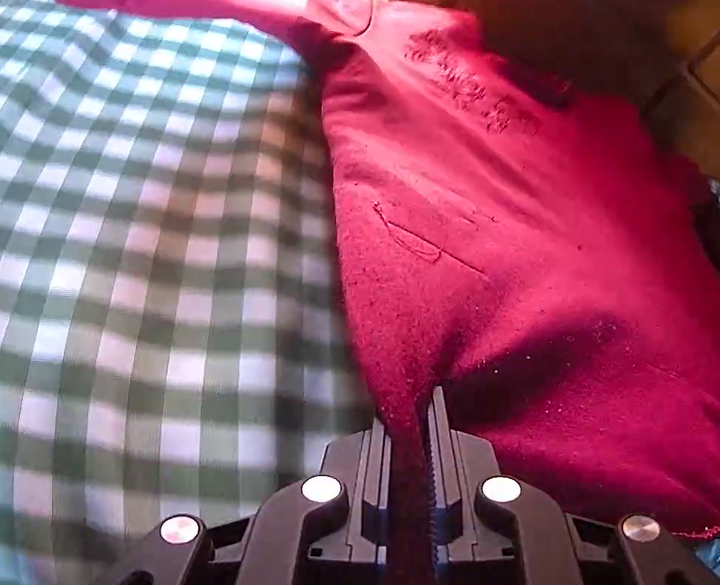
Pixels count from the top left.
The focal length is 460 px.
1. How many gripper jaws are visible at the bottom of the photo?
Two
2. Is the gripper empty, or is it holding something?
Holding fabric
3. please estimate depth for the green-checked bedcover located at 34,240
15.3 centimeters
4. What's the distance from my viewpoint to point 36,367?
13.0 centimeters
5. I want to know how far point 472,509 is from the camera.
7.8 centimeters
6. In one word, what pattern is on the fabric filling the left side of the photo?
Checked
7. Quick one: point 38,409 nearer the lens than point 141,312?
yes
